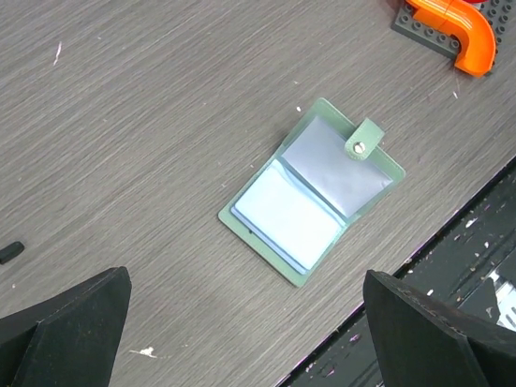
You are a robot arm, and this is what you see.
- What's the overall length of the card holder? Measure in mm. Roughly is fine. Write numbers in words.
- One hundred fifty-two millimetres.
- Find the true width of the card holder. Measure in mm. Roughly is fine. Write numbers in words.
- One hundred two millimetres.
